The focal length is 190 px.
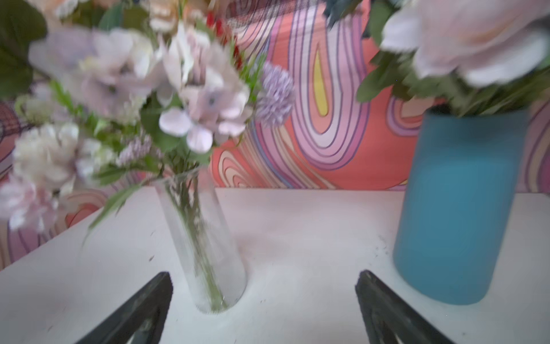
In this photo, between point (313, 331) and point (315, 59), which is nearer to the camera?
point (313, 331)

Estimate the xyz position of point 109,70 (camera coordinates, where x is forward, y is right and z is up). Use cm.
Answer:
(12.0, -9.6, 5.9)

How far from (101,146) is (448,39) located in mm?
207

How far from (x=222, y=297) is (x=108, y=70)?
0.898ft

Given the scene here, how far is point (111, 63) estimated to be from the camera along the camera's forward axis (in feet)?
0.396

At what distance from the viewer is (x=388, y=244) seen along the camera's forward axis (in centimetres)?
32.3

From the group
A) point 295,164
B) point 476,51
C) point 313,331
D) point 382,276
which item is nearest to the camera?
point 476,51

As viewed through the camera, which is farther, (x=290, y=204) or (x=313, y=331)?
(x=290, y=204)

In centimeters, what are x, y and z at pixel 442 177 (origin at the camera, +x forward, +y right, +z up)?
(19.5, 18.1, -0.6)

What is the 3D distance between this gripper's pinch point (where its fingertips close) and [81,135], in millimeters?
143

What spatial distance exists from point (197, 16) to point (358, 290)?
19.3 centimetres

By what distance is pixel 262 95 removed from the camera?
18.8cm

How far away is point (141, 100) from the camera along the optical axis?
0.131m

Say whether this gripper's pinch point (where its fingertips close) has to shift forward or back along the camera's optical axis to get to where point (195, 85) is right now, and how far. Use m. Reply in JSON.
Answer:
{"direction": "forward", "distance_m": 0.039}

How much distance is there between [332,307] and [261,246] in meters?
0.151

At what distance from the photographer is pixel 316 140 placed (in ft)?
1.665

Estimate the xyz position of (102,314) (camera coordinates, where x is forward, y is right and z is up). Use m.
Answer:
(0.303, -0.253, -0.211)

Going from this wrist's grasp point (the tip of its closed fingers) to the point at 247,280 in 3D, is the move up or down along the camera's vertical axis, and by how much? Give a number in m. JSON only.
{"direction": "down", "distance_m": 0.114}

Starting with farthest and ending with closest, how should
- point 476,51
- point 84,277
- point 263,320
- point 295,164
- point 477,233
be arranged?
point 295,164 → point 84,277 → point 263,320 → point 477,233 → point 476,51

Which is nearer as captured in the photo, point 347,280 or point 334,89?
point 347,280

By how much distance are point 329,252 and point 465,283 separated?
162 millimetres

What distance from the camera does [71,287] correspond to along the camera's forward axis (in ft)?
1.177

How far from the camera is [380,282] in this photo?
0.083 m

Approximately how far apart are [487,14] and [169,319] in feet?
1.316

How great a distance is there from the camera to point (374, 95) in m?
0.243

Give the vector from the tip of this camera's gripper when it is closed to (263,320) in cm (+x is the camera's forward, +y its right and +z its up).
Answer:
(16.2, 0.0, -13.6)

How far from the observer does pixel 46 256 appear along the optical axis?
450mm
